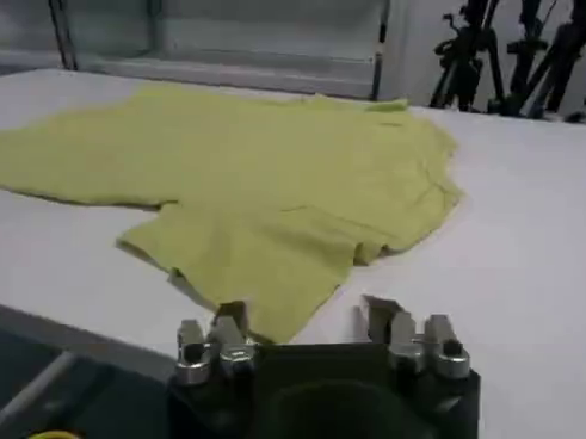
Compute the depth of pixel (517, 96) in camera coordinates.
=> Roughly 1.127 m.
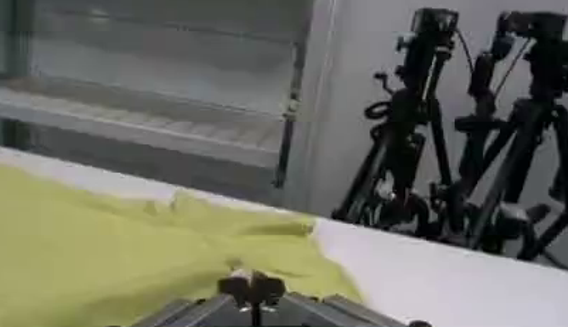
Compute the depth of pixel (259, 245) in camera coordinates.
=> Roughly 0.433 m.
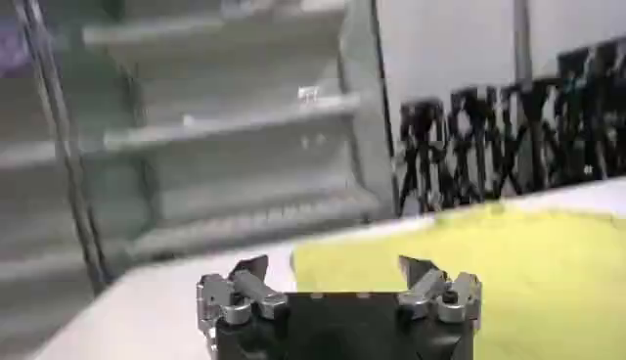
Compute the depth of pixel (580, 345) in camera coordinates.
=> Roughly 0.251 m.
